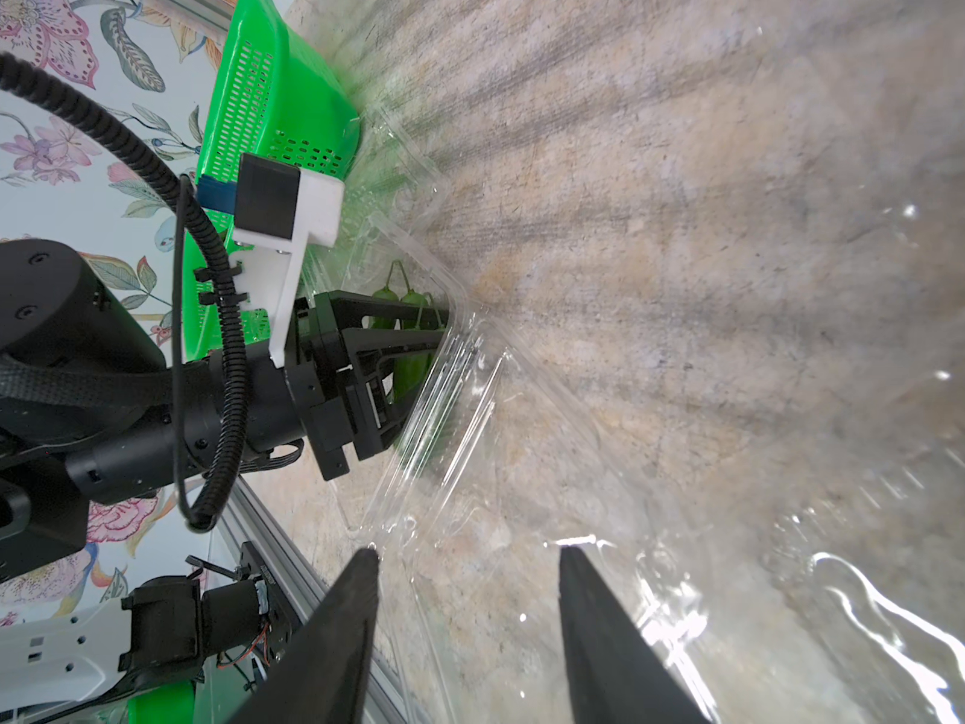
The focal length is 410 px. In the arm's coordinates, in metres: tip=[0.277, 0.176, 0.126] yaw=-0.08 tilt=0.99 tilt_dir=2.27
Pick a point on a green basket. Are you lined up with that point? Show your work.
Green basket: at (284, 114)
Going straight down, the gripper lands at: (666, 511)
Offset right in the image ≈ -0.263 m
Offset up in the image ≈ 0.278 m
Image right, in the arm's axes = (cos(yaw), sin(yaw)) = (cos(-0.08), sin(-0.08)) = (0.997, -0.080)
Image up, in the arm's axes = (-sin(yaw), cos(yaw)) = (0.080, 0.997)
Move = offset right × image right + offset up × image up = -0.263 × (0.997, -0.080) + 0.278 × (0.080, 0.997) = (-0.240, 0.298) m
New position = tip + move = (0.277, 0.176) + (-0.240, 0.298) = (0.037, 0.474) m
Length of the move = √((-0.240)² + 0.298²) = 0.383 m
Lined up (within 0.02 m)? 0.383 ≥ 0.02, so no
